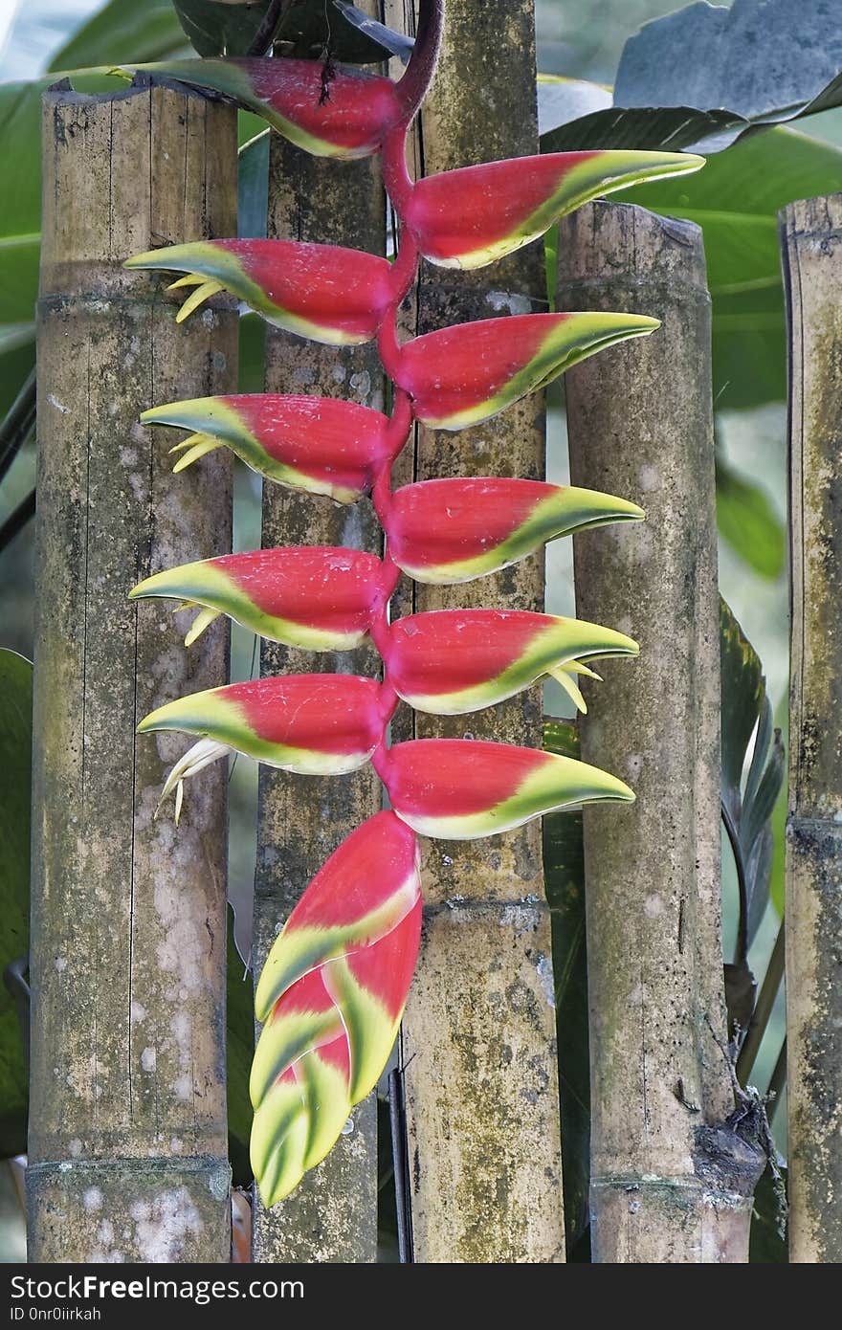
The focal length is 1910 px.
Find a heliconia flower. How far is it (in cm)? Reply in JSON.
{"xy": [333, 999], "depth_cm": 67.3}
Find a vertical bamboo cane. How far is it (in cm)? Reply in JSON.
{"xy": [355, 794], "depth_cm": 80.4}
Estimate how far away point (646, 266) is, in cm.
83.5
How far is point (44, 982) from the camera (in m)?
0.785
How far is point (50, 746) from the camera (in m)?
0.794
